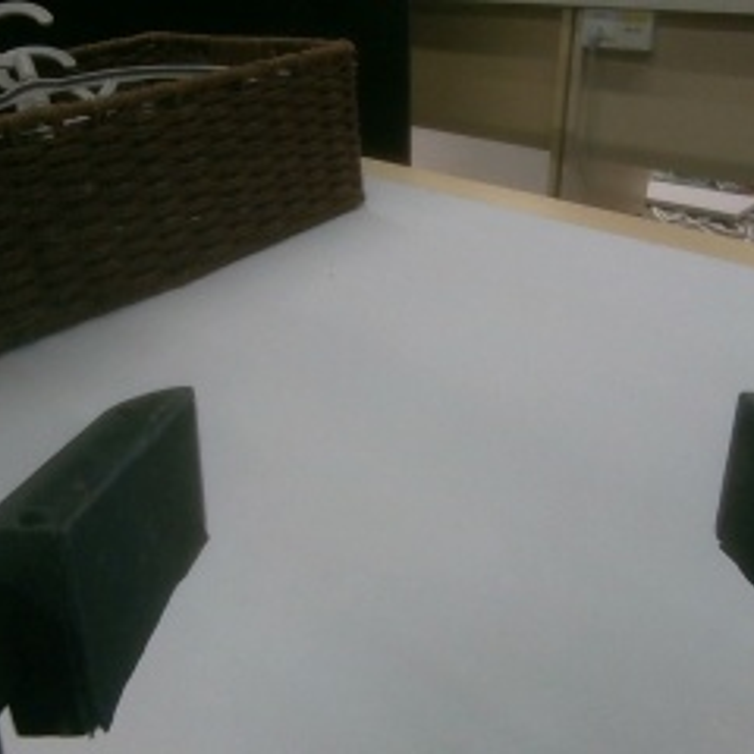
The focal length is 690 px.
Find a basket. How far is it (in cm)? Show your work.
Location: (114, 193)
Opposite edges: (18, 115), (95, 311)
Size in the image = √((95 - 18)² + (311 - 115)²) = 211 px
True size ≈ 11.4 cm
Distance from the camera = focal length × true size / size in the image = 690 × 11.4 / 211 = 37.3 cm
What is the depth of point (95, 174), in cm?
39.2
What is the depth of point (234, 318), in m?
0.415
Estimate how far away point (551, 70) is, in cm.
179.2
